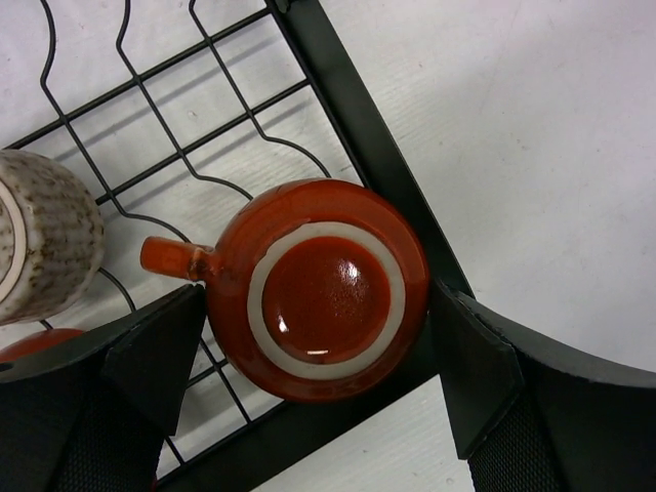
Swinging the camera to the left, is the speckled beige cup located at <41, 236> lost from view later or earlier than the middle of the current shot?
Later.

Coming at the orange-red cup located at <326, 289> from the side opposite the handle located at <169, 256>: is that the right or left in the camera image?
Right.

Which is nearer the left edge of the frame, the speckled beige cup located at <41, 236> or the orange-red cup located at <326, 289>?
The speckled beige cup.

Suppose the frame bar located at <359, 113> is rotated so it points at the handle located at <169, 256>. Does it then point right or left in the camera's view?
Left.

